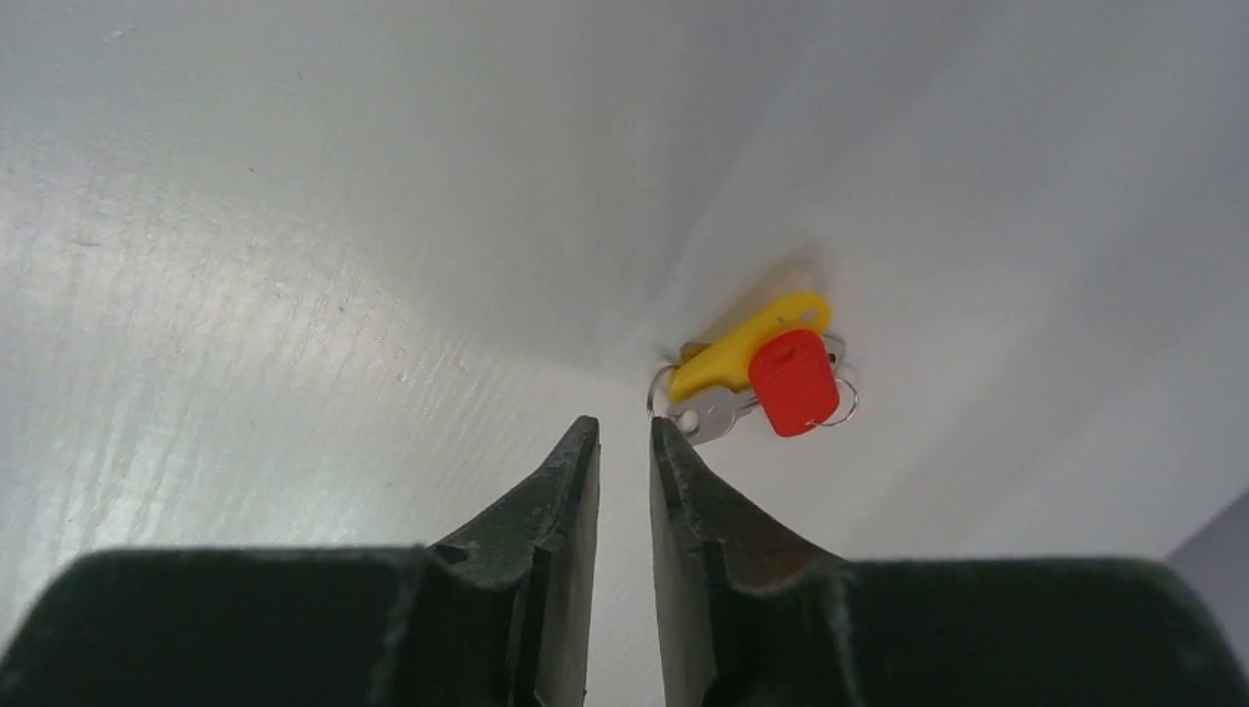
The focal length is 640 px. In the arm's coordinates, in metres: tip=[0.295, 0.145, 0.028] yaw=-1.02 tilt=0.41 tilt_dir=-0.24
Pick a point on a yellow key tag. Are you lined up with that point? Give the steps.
Yellow key tag: pixel (800, 310)
Going straight down, the gripper lands at: (598, 374)
Error right in the image ≈ 0.055 m
Error up in the image ≈ 0.012 m
Image right, in the arm's axes = (cos(yaw), sin(yaw)) = (cos(-1.02), sin(-1.02)) = (0.523, -0.852)
Image up, in the arm's axes = (-sin(yaw), cos(yaw)) = (0.852, 0.523)
Move = error right * image right + error up * image up = 0.055 * (0.523, -0.852) + 0.012 * (0.852, 0.523) = (0.039, -0.041) m
Goal = tip + move = (0.295, 0.145) + (0.039, -0.041) = (0.334, 0.104) m
Distance to move = sqrt(0.039^2 + (-0.041)^2) = 0.057 m
Lined up (within 0.02 m)? 0.057 >= 0.02, so no
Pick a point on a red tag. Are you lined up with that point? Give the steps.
Red tag: pixel (791, 368)
Going straight down, the gripper lands at: (598, 374)
Error right in the image ≈ 0.051 m
Error up in the image ≈ -0.002 m
Image right, in the arm's axes = (cos(yaw), sin(yaw)) = (cos(-1.02), sin(-1.02)) = (0.523, -0.852)
Image up, in the arm's axes = (-sin(yaw), cos(yaw)) = (0.852, 0.523)
Move = error right * image right + error up * image up = 0.051 * (0.523, -0.852) + (-0.002) * (0.852, 0.523) = (0.025, -0.044) m
Goal = tip + move = (0.295, 0.145) + (0.025, -0.044) = (0.320, 0.101) m
Distance to move = sqrt(0.025^2 + (-0.044)^2) = 0.051 m
Lined up (within 0.02 m)? 0.051 >= 0.02, so no
